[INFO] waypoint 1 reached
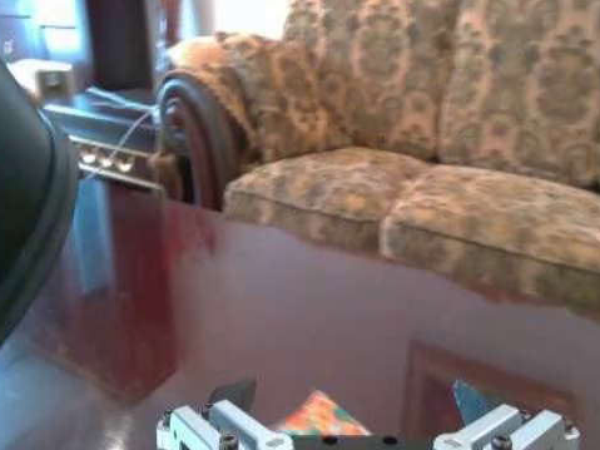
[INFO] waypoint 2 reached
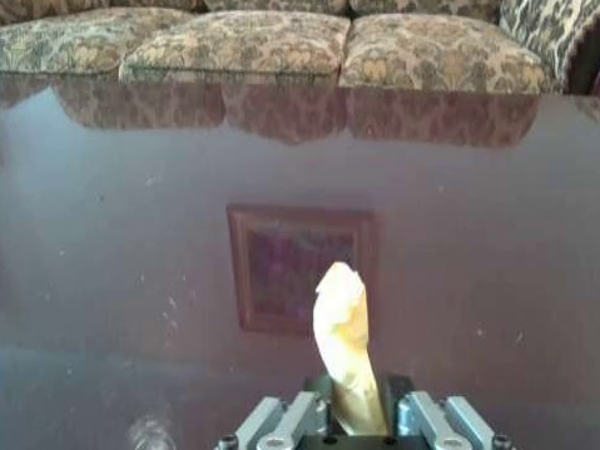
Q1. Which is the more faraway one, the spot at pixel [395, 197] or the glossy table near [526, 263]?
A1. the spot at pixel [395, 197]

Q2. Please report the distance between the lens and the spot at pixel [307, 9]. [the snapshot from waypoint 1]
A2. 1.764 metres

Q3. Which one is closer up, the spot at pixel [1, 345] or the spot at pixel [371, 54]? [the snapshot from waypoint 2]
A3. the spot at pixel [1, 345]

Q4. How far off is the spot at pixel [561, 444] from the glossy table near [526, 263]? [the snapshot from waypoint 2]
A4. 0.140 metres

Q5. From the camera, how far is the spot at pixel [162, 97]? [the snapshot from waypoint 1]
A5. 1.449 metres

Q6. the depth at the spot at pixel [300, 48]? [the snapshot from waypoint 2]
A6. 1.045 metres

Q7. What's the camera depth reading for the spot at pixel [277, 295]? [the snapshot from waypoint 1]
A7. 0.605 metres

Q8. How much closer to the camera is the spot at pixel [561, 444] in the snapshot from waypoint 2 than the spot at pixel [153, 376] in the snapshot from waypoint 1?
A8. 0.248 metres

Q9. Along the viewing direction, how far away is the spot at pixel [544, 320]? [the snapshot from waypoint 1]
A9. 0.551 metres

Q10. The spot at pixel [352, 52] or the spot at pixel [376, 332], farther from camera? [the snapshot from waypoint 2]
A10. the spot at pixel [352, 52]

